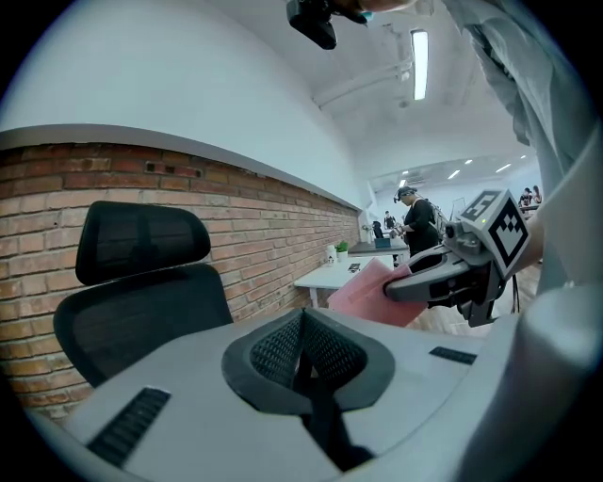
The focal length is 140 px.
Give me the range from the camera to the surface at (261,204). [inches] about 37.4 inches
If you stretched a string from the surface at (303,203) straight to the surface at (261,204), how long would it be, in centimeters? about 56.9 centimeters
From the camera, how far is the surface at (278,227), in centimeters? about 105.3 centimeters
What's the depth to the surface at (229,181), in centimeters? about 76.6 centimeters
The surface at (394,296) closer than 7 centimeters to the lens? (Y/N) N
